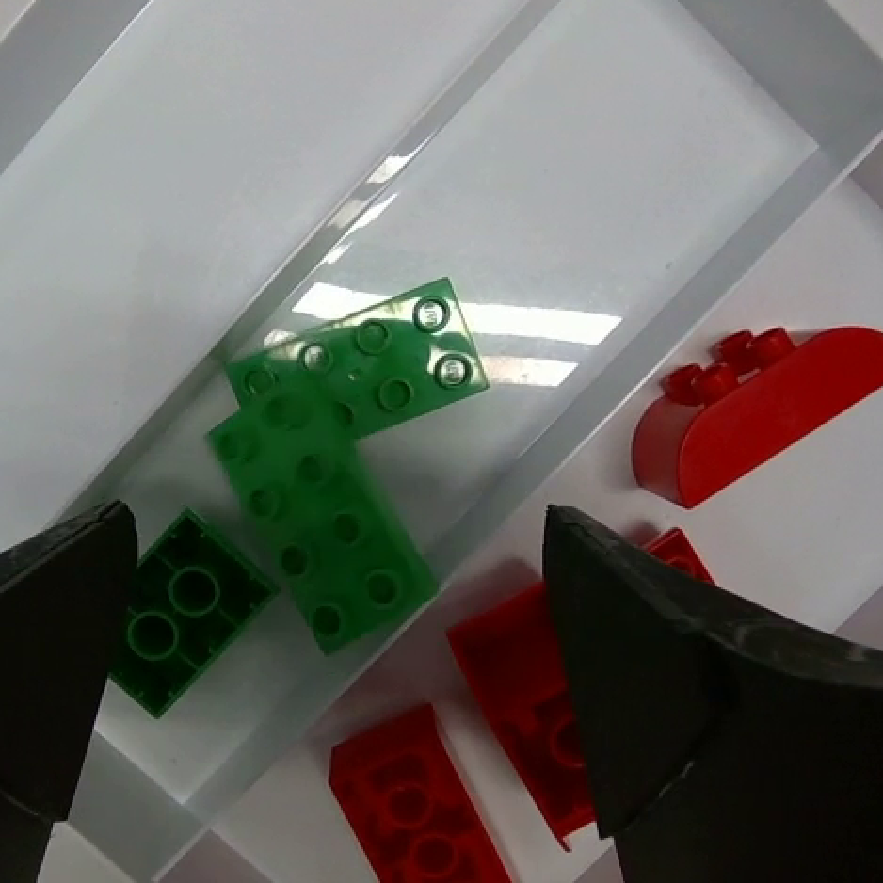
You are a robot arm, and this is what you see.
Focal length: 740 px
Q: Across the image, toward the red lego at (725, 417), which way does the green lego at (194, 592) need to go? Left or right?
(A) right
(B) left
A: A
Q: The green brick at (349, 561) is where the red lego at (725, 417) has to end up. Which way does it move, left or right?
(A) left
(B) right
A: A
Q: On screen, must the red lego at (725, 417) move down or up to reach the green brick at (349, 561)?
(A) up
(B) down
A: B
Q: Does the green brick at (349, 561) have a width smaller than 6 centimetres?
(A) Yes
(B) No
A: A
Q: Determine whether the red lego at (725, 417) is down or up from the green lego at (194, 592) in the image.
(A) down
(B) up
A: B
